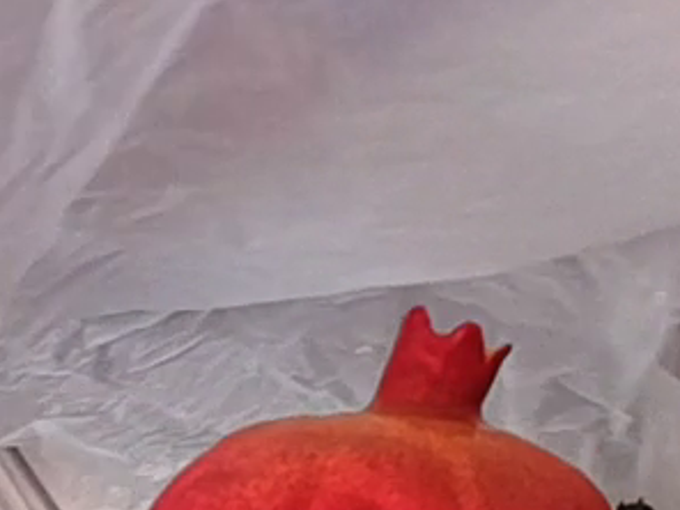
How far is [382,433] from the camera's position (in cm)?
8.9

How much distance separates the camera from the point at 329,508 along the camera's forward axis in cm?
7.9

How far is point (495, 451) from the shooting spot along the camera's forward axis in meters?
0.089

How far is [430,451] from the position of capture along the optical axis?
0.281 feet

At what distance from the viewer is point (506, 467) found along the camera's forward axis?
3.42 inches
